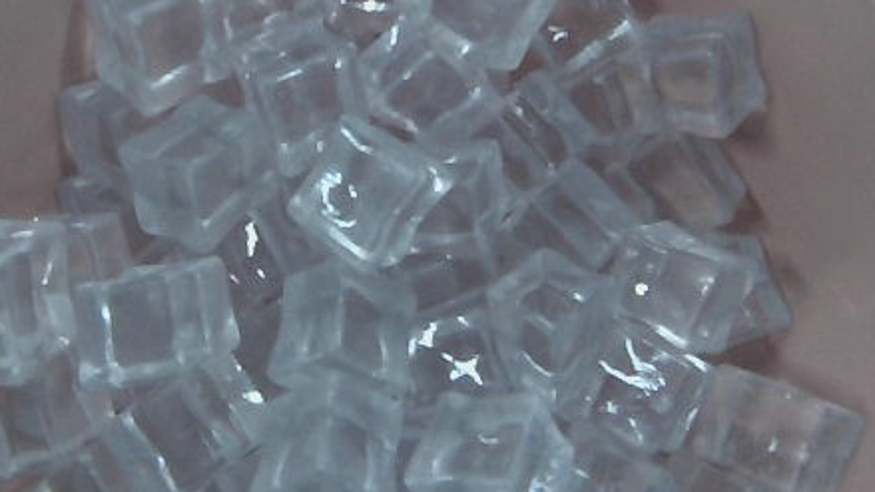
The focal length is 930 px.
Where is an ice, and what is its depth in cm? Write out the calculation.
Location: (762, 427)
Endpoints: (703, 403), (846, 465)
Apparent size = √((846 - 703)² + (465 - 403)²) = 156 px
Actual size ≈ 3.3 cm
Depth = focal length × actual size / apparent size = 930 × 3.3 / 156 = 19.7 cm
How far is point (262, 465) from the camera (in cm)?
19.3
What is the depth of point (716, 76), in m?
0.208
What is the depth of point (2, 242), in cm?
17.7
